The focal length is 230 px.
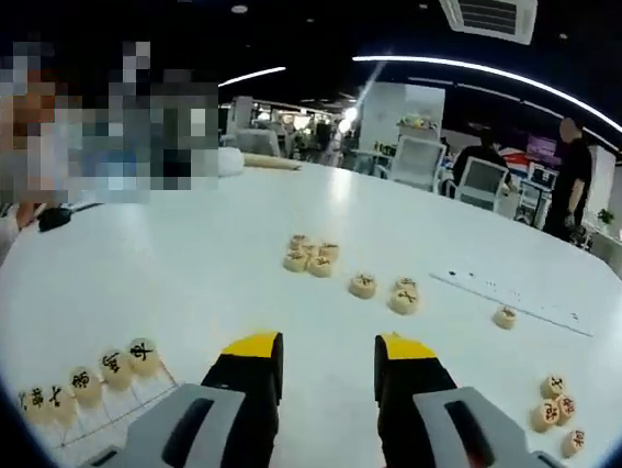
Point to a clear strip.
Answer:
(516, 297)

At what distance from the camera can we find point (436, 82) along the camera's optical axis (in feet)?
11.978

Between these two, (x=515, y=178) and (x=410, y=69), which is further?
(x=410, y=69)

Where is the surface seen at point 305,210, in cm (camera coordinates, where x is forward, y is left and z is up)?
(44.3, 1.1, 4.5)

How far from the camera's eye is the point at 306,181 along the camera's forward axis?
2.251ft

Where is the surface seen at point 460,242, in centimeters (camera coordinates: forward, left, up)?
(36.4, -27.4, -1.7)

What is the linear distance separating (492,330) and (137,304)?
1.139 feet

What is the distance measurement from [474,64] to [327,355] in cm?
426.1

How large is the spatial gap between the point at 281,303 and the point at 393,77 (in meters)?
5.323

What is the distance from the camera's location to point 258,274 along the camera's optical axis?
0.243m

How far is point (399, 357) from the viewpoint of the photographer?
0.084 metres

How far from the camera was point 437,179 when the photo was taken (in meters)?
1.779

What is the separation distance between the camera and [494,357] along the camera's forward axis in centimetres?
13.5

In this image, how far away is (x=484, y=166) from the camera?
1540 millimetres

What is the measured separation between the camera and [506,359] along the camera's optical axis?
12.8cm

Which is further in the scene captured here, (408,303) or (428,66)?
(428,66)

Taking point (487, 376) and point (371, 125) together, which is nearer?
point (487, 376)

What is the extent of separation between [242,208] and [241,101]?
5.135m
